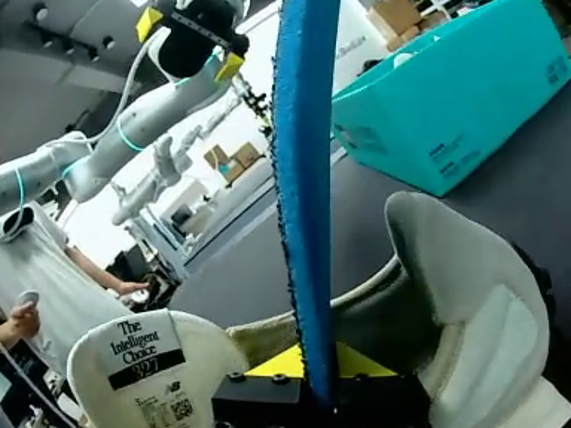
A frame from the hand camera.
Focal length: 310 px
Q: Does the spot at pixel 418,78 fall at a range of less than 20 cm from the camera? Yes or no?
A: no
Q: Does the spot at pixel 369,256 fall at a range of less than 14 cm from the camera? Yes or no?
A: no
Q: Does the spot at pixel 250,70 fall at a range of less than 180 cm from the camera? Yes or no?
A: no
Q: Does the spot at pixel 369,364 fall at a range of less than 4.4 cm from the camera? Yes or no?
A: no
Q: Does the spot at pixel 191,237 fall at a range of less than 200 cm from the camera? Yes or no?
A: no
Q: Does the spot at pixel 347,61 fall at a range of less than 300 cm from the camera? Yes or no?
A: no
